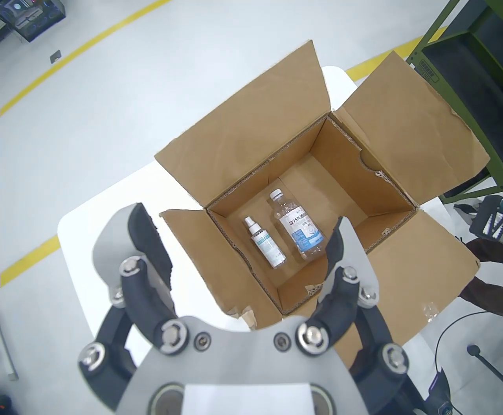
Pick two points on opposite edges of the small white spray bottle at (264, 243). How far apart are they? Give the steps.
True size ≈ 13.7 cm
Opposite edges: (245, 217), (280, 264)
Size in the image = √((280 − 245)² + (264 − 217)²) = 59 px
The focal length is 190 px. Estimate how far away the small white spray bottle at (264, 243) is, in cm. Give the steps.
Depth = focal length × true size ÷ size in the image = 190 × 13.7 ÷ 59 = 44.1 cm
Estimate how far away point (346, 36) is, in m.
1.232
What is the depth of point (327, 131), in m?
0.376
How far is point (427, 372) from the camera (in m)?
0.619
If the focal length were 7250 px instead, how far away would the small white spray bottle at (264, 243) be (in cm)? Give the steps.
Depth = focal length × true size ÷ size in the image = 7250 × 13.7 ÷ 59 = 1683.5 cm
